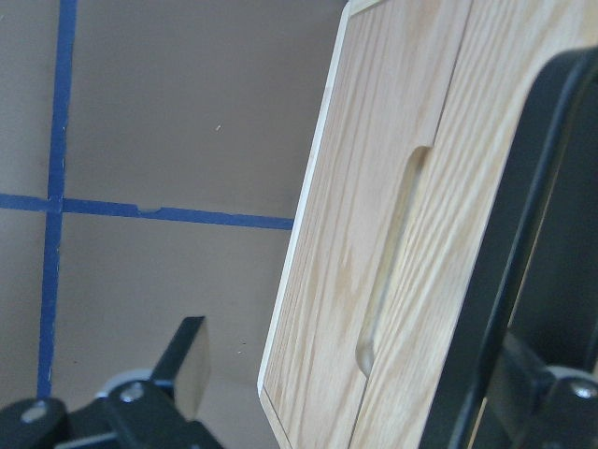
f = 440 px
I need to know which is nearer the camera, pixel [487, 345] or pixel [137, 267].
pixel [487, 345]
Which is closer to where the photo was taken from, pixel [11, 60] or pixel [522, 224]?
pixel [522, 224]
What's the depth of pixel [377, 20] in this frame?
approx. 28.0 centimeters
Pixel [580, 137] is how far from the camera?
approx. 12.6 centimeters
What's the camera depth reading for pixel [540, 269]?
approx. 13.1 centimeters
